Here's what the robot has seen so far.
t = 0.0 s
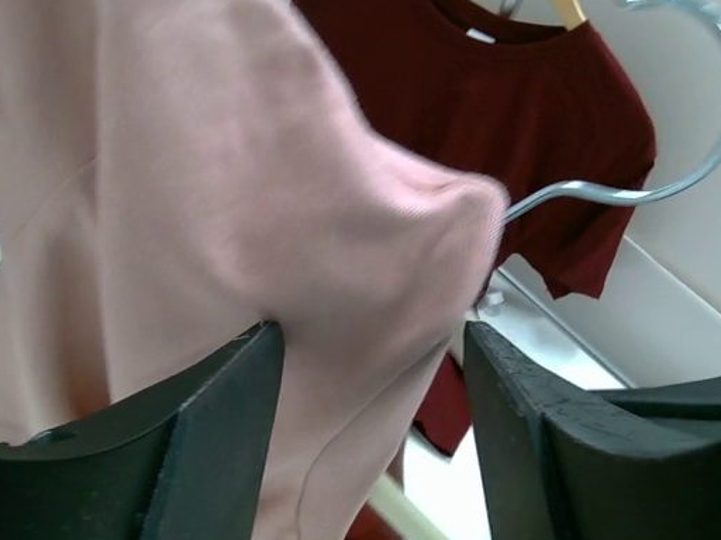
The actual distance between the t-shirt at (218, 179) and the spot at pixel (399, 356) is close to 6.5 cm.
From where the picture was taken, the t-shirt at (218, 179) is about 13.9 cm away.
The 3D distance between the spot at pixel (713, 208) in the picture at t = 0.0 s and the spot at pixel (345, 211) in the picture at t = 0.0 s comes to 66.4 cm.
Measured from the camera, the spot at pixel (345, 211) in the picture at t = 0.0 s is 13.6 cm away.
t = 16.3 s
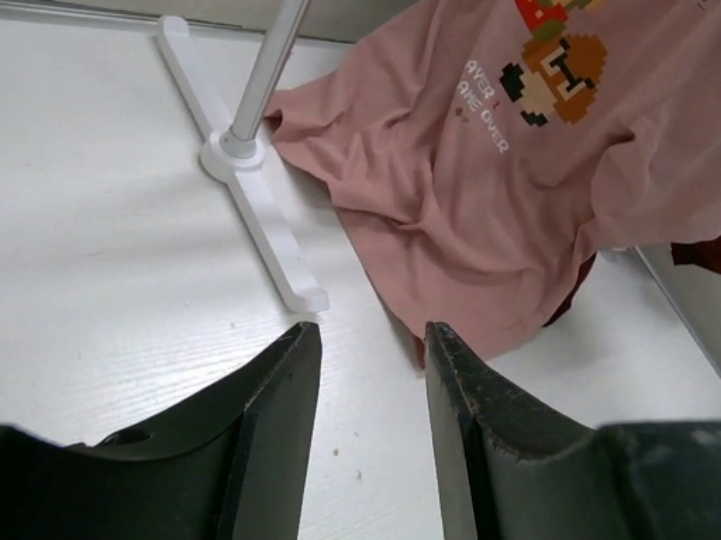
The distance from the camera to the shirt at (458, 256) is 60.1 cm.
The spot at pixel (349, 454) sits 45.4 cm from the camera.
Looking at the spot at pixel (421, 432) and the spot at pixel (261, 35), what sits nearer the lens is the spot at pixel (421, 432).
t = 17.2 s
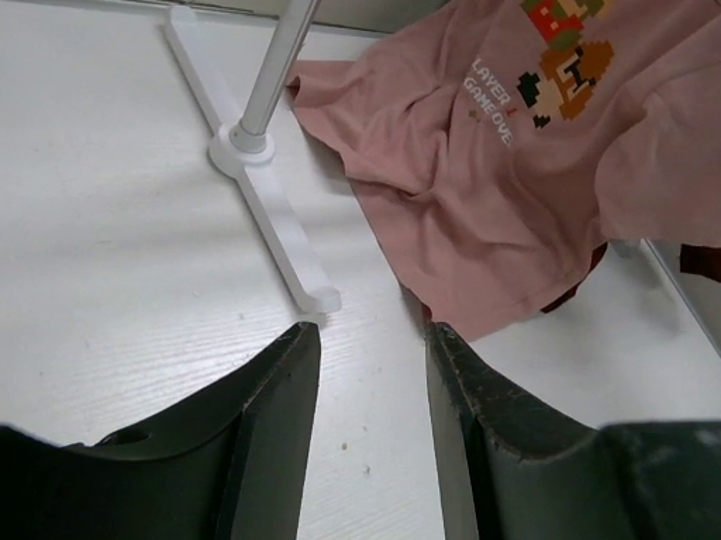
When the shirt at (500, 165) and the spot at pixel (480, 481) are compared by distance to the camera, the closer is the spot at pixel (480, 481).
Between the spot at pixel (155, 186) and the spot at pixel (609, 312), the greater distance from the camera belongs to the spot at pixel (609, 312).
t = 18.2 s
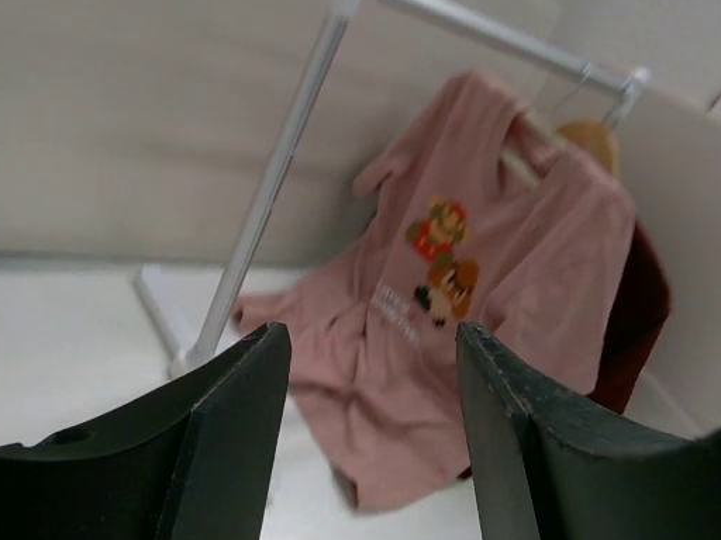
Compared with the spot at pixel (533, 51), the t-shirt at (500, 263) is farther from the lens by 13.2 cm.
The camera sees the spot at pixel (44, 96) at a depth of 62.9 cm.
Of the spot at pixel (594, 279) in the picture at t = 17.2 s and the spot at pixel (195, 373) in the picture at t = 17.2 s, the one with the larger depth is the spot at pixel (594, 279) in the picture at t = 17.2 s.
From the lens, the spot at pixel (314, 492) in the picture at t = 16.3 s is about 42.6 cm away.
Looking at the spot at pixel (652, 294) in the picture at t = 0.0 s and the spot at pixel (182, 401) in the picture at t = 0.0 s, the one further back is the spot at pixel (652, 294) in the picture at t = 0.0 s.
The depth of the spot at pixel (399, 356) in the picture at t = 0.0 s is 14.6 cm.
